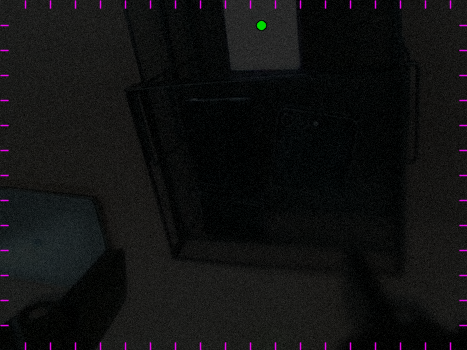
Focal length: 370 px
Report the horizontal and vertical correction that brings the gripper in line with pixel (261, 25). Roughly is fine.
0 inches to the right, 5 inches up
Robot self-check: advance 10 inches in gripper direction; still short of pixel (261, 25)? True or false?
false
